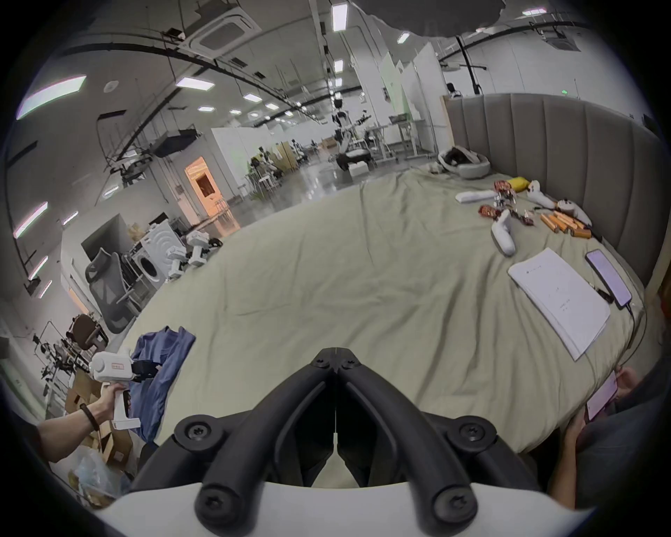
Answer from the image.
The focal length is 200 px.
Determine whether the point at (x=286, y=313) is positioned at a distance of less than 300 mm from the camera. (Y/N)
N
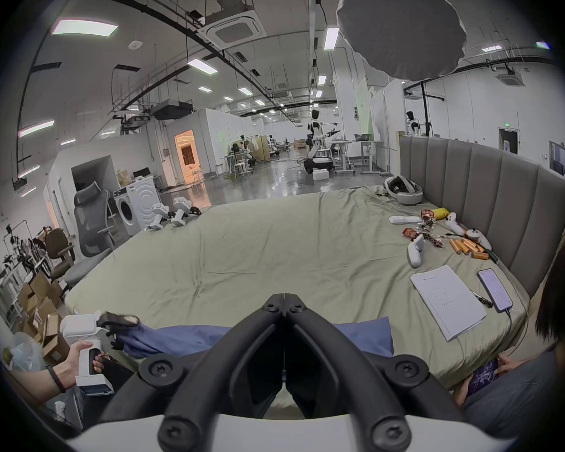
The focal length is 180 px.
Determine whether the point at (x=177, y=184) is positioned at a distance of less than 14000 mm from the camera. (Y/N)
Y
